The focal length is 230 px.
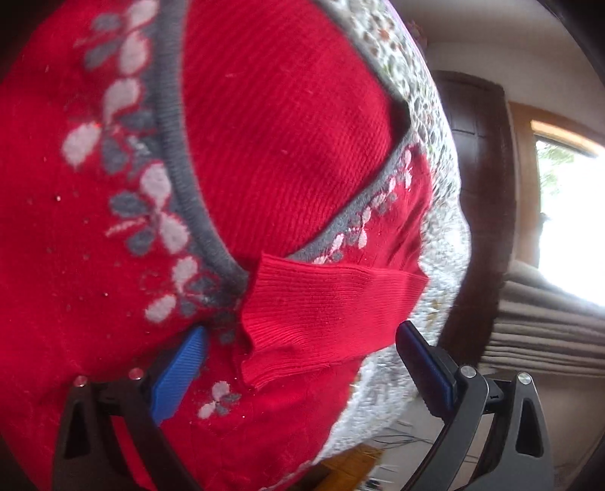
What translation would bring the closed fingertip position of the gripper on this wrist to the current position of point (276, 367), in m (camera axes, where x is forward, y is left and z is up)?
(0.003, 0.016, -0.034)

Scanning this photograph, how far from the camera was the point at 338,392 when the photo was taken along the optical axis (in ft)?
0.796

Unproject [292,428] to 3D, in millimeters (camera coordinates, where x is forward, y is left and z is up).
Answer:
(181, 9, -167)

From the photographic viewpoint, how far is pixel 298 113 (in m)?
0.085

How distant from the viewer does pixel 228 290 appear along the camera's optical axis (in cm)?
9.9

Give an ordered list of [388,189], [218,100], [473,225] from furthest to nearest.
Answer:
[473,225], [388,189], [218,100]

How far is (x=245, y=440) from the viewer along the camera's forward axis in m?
0.134

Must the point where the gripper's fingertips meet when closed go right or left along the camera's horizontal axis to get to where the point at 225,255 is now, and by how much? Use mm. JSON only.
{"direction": "left", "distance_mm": 31}

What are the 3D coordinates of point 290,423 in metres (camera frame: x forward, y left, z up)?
(0.176, 0.011, -0.155)

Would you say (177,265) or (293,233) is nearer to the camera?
(177,265)

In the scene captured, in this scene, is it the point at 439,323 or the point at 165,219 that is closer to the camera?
the point at 165,219

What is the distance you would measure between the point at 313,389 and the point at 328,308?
0.095 metres

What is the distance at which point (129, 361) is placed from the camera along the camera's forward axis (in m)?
0.069

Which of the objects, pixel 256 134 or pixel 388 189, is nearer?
pixel 256 134

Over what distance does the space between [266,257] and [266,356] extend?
2.49 inches

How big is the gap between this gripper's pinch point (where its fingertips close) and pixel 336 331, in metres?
0.056

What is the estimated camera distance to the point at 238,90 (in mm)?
64

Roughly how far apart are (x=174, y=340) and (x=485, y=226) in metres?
1.229

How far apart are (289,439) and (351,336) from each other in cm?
12.9

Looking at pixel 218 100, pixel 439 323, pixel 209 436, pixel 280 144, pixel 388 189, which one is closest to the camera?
pixel 218 100

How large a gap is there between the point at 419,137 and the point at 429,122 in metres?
0.030

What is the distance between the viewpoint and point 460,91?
2.762ft

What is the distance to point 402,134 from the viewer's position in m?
0.139

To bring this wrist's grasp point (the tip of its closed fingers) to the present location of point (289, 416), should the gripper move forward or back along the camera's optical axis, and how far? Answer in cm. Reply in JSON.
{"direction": "forward", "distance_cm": 3.9}

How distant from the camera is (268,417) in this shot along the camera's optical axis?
149 millimetres

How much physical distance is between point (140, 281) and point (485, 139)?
1.418 metres

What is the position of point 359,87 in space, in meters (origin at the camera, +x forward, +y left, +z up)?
(0.097, -0.031, 0.092)
